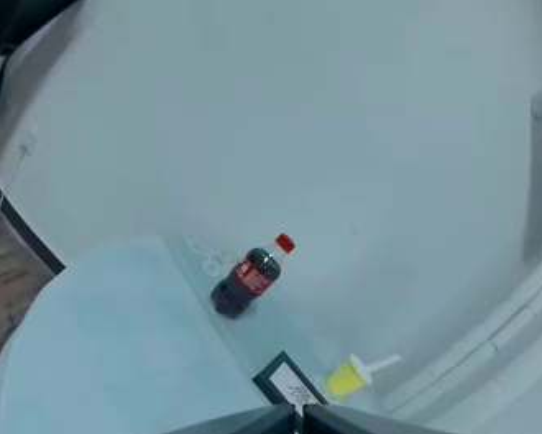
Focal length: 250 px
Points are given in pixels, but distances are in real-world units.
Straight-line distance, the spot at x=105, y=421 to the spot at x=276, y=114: 83.4 centimetres.
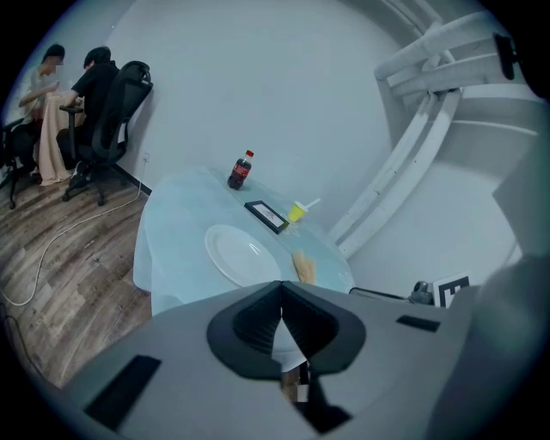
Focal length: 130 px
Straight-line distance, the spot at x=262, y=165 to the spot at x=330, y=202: 62.2 centimetres.
